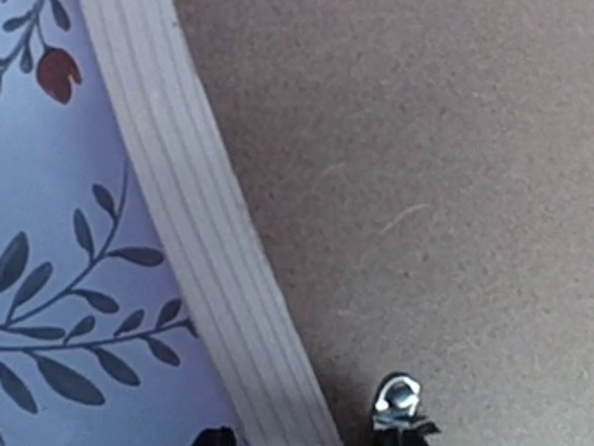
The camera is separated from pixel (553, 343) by 0.12 m.
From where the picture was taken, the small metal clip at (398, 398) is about 0.11 m away.
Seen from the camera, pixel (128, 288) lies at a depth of 0.10 m.
